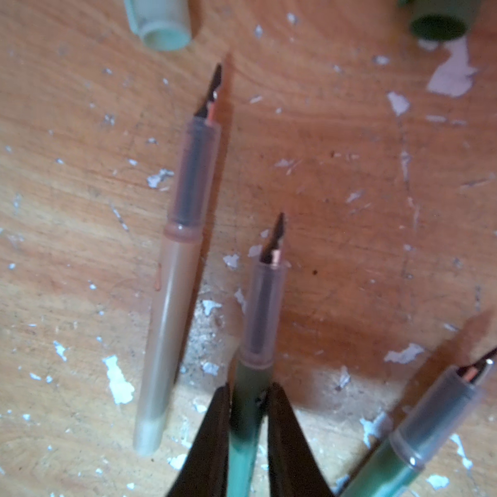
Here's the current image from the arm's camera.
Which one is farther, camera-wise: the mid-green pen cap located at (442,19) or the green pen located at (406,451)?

the green pen

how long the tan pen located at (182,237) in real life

0.125 m

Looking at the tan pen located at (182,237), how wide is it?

0.012 m

